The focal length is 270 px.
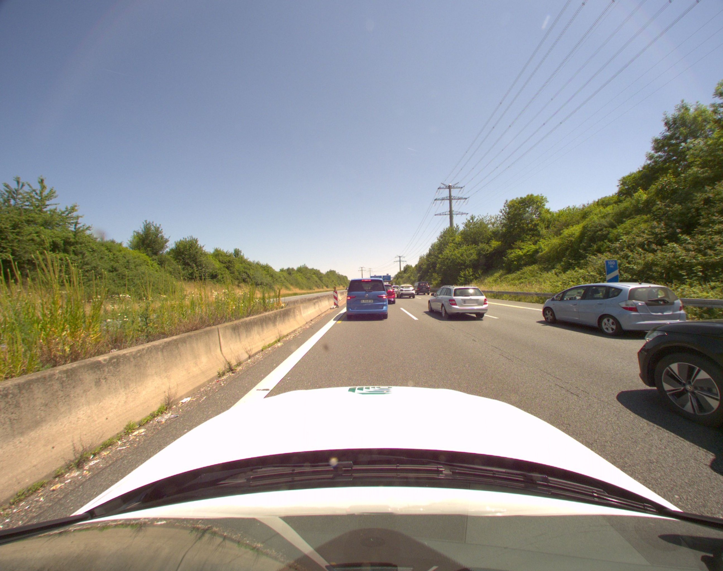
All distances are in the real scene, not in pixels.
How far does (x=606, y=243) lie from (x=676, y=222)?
180 inches

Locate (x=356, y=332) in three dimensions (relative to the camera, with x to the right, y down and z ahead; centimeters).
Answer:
(-33, 154, 878)

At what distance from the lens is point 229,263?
55026mm

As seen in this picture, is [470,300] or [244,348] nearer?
[244,348]

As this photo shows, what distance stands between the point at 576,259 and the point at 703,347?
1029 inches

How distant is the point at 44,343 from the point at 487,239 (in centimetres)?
5257

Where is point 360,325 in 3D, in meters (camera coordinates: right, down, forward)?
(-0.24, 1.58, 10.35)

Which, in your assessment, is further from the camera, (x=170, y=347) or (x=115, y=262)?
(x=115, y=262)

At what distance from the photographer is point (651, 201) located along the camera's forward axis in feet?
63.7

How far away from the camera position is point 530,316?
474 inches

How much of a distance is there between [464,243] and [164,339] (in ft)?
176

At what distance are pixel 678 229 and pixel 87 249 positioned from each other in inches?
1840

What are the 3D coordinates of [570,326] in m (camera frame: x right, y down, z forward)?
(6.82, 1.42, 9.07)

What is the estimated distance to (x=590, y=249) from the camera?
22.7 m

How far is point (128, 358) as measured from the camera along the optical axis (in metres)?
3.10

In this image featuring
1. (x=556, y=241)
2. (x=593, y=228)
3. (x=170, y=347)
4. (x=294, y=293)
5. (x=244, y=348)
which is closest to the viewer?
(x=170, y=347)

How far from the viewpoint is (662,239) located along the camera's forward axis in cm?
1620

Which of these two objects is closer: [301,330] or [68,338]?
[68,338]

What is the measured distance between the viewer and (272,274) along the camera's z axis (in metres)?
75.3

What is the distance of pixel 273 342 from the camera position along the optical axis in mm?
7143

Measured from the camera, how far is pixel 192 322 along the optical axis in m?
4.59

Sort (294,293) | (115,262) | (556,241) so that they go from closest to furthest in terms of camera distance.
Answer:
(556,241) → (115,262) → (294,293)

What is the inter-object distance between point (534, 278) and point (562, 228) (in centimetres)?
1049
